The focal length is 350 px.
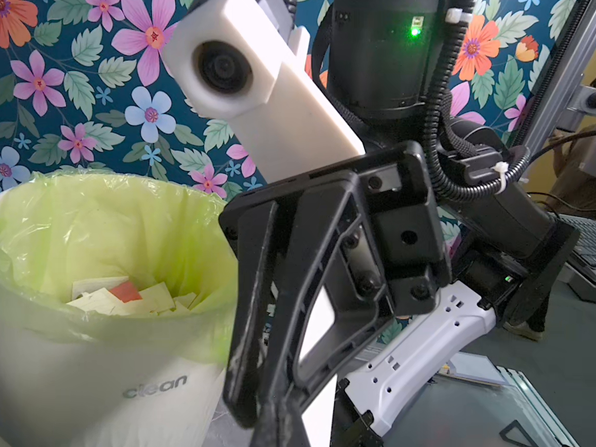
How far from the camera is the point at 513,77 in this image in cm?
59.9

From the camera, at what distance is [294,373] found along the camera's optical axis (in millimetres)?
111

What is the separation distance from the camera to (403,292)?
0.530 ft

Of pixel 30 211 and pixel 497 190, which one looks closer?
pixel 497 190

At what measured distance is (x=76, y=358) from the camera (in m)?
0.24

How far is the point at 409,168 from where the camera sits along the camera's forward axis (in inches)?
5.81

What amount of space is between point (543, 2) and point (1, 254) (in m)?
0.77

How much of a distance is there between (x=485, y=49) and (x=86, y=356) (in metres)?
0.67

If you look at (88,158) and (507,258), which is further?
(88,158)

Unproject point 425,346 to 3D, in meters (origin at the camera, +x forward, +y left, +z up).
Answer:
(0.408, -0.147, -0.134)

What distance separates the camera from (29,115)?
0.59 meters

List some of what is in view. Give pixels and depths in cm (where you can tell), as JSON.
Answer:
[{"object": "sheet", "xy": [315, 425]}, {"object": "white bin", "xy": [108, 394], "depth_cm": 25.9}]

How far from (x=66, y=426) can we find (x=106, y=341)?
10.6 centimetres

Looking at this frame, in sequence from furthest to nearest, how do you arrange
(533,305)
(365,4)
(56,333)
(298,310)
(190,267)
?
(190,267) > (533,305) > (56,333) > (365,4) > (298,310)

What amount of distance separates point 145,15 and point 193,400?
1.771 ft

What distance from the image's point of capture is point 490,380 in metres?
0.79

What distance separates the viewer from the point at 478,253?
1.430ft

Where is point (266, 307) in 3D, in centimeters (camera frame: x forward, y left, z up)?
(12.3, 1.2, -2.8)
